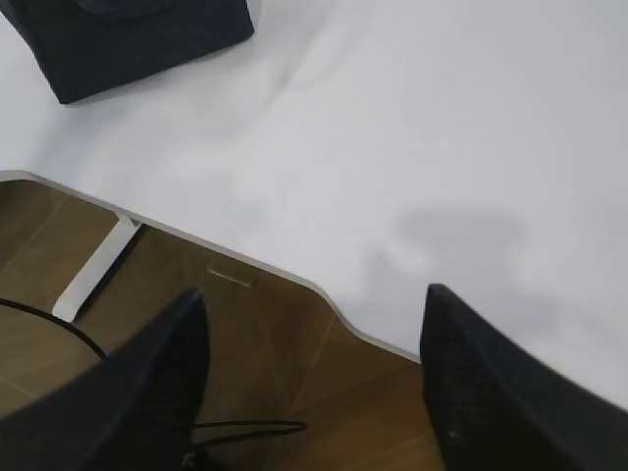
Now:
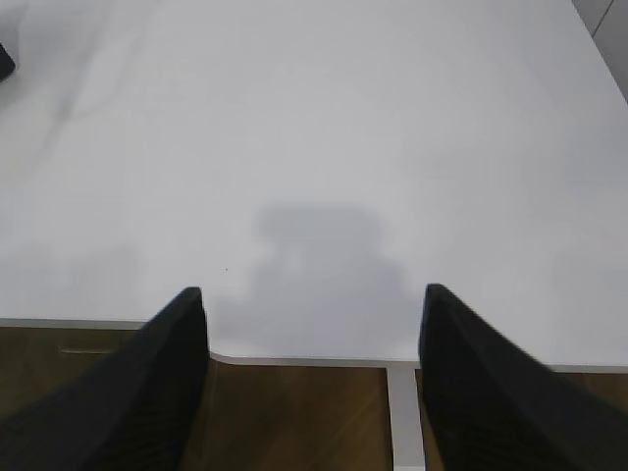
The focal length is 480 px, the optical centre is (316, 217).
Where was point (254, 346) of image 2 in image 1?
[383, 330]
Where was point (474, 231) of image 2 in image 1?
out of view
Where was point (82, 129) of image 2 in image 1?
[293, 99]
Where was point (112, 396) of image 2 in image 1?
on the gripper
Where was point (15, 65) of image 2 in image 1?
[254, 30]
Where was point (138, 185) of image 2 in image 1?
[324, 160]
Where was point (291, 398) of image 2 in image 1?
[385, 386]
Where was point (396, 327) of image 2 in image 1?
hidden
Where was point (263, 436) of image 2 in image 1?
[350, 408]
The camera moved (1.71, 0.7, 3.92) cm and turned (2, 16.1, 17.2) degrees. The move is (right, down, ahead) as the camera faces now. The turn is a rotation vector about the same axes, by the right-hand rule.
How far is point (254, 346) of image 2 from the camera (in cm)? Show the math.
In image 1: (383, 330)
Lens distortion: small
Without the rotation = (383, 330) rotated by (-2, -16.1, -17.2) degrees = (282, 342)
Disparity in x = 282 − 254 = 28 px
Pixels from centre = 282 − 316 = -34 px
Depth = (focal length × move right − pixels from centre × move ahead) ÷ disparity = (480 × 1.71 − (-34) × 3.92) ÷ 28 = (820.8 − (-133.28)) ÷ 28 = 954.08 ÷ 28 = 34.1 cm
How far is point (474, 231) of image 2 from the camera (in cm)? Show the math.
In image 1: out of view, so can't triangulate
Depth by eye ≈ 40.8 cm
